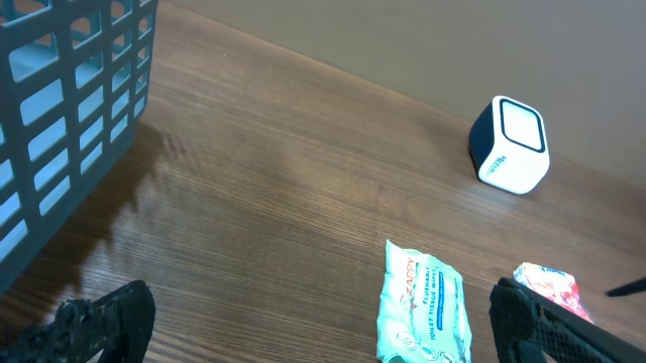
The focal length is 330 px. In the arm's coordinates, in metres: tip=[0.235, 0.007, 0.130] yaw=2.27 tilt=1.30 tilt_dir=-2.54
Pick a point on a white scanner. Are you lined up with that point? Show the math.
White scanner: at (510, 144)
Going straight down, the gripper lands: below the image
Error right in the image ~ 0.295 m
Error up in the image ~ 0.311 m
Image right, in the arm's axes = (cos(yaw), sin(yaw)) = (cos(2.27), sin(2.27)) = (-0.644, 0.765)
Image up, in the arm's axes = (-sin(yaw), cos(yaw)) = (-0.765, -0.644)
Move = error right * image right + error up * image up = 0.295 * (-0.644, 0.765) + 0.311 * (-0.765, -0.644) = (-0.428, 0.025) m
Target = tip + move = (0.235, 0.007) + (-0.428, 0.025) = (-0.193, 0.032) m
Distance to move = sqrt((-0.428)**2 + 0.025**2) = 0.429 m
Lined up (within 0.02 m)? 0.429 >= 0.02, so no
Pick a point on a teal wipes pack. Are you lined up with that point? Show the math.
Teal wipes pack: at (424, 301)
Going straight down, the gripper lands: below the image
Error right in the image ~ 0.125 m
Error up in the image ~ 0.077 m
Image right, in the arm's axes = (cos(yaw), sin(yaw)) = (cos(2.27), sin(2.27)) = (-0.644, 0.765)
Image up, in the arm's axes = (-sin(yaw), cos(yaw)) = (-0.765, -0.644)
Move = error right * image right + error up * image up = 0.125 * (-0.644, 0.765) + 0.077 * (-0.765, -0.644) = (-0.139, 0.046) m
Target = tip + move = (0.235, 0.007) + (-0.139, 0.046) = (0.096, 0.053) m
Distance to move = sqrt((-0.139)**2 + 0.046**2) = 0.146 m
Lined up (within 0.02 m)? 0.146 >= 0.02, so no
